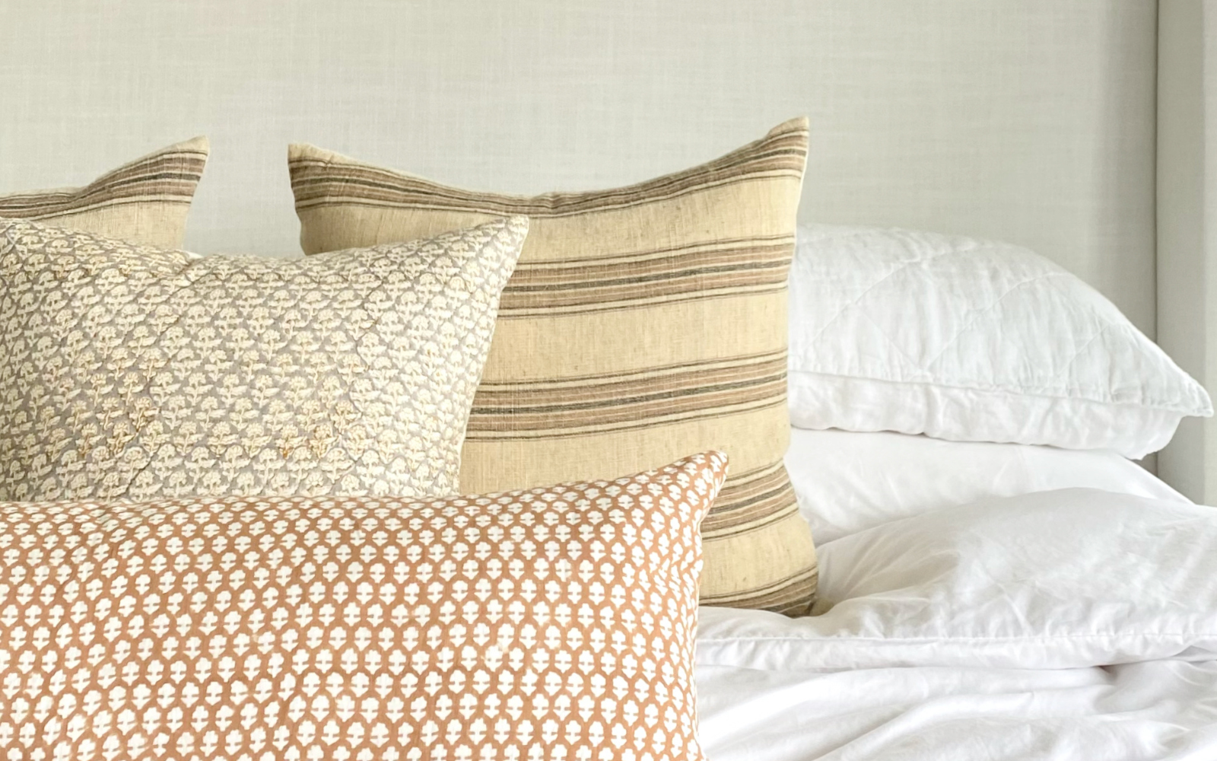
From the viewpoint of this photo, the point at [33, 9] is one hundred ninety-six centimetres away.
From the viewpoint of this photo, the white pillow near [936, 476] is one hundred seventy-one centimetres away.
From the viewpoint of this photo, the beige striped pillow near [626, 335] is one hundred forty-two centimetres away.
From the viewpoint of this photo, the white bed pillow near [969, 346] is one hundred seventy centimetres away.
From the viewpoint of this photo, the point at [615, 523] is one hundred nine centimetres away.
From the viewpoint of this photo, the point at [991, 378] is one hundred sixty-nine centimetres away.
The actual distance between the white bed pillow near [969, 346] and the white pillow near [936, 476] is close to fifteen centimetres.
